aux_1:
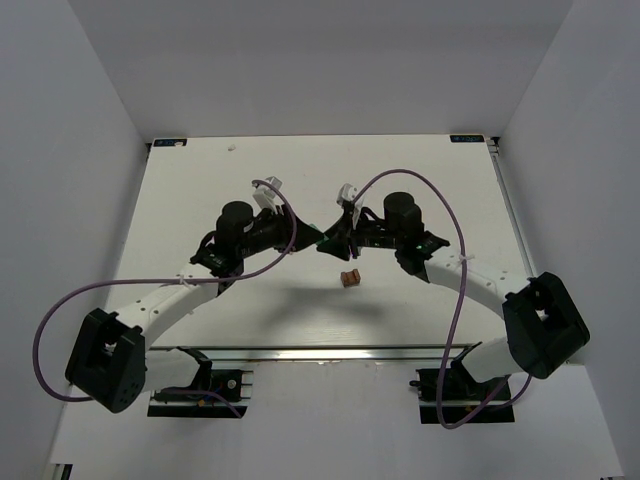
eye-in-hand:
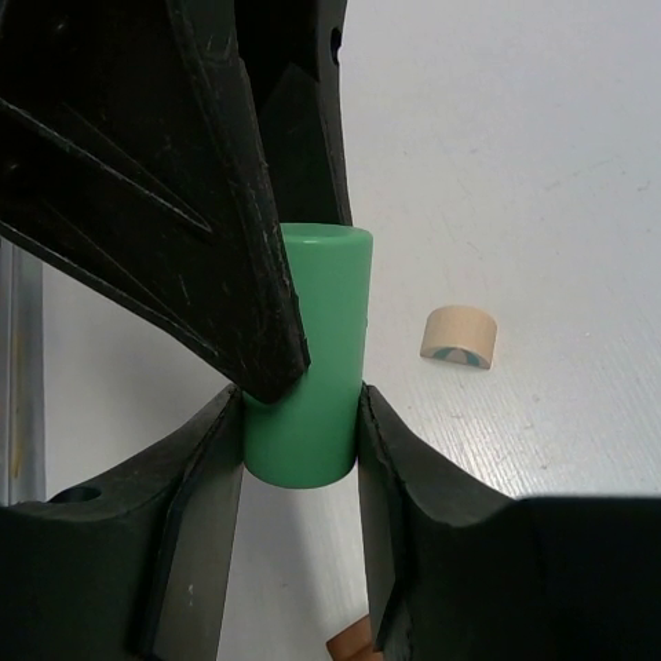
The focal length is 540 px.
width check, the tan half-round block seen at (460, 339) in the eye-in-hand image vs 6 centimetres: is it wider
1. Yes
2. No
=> 2. No
